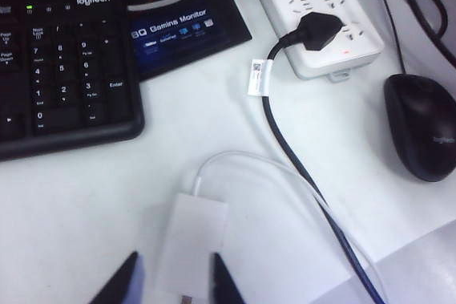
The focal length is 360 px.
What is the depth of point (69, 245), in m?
0.28
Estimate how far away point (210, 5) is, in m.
0.39
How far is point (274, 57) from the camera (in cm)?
34.8
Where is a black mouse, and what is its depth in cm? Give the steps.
Position in the image: (425, 128)
Endpoints: (418, 75), (433, 182)
Size in pixels = sqrt((433 - 418)**2 + (182 - 75)**2) = 108 px
Real size ~ 10.6 cm
Distance from the camera = focal length * real size / size in pixels = 360 * 10.6 / 108 = 35.3 cm
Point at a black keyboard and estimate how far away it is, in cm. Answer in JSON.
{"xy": [36, 71], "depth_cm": 30.1}
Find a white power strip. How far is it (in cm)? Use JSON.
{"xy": [324, 7], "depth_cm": 38.3}
